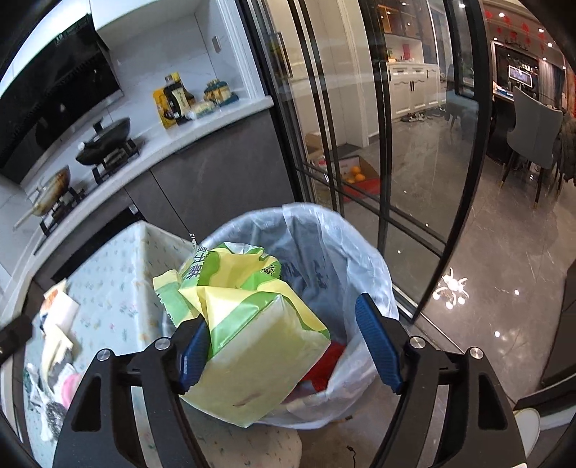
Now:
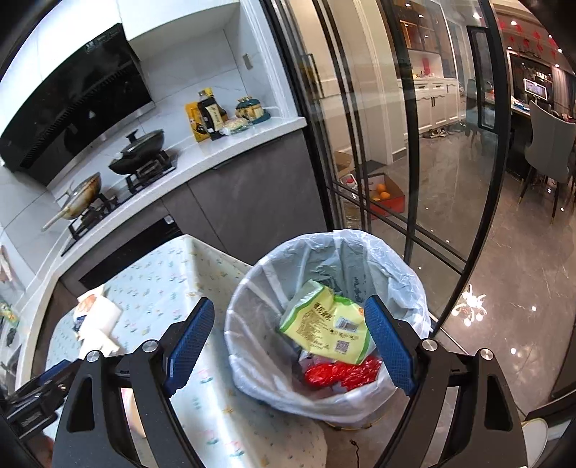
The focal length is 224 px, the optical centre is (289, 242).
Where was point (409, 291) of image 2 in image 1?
[371, 276]
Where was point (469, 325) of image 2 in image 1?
[451, 310]
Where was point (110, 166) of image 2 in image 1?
[77, 158]
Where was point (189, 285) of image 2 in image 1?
[137, 274]
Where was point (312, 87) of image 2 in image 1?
[280, 67]
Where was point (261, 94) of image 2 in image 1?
[231, 77]
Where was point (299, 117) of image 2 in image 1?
[265, 96]
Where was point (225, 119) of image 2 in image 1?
[191, 103]
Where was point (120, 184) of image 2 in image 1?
[89, 176]
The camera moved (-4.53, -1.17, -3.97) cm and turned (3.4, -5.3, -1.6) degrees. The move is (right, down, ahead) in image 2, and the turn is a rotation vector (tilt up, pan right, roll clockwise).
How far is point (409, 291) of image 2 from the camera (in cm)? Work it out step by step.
In image 1: (371, 276)
Lens distortion: too large to triangulate
Estimated depth: about 22.7 cm
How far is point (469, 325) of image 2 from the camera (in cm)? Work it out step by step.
In image 1: (451, 310)
Lens distortion: too large to triangulate
Estimated depth: about 73.3 cm
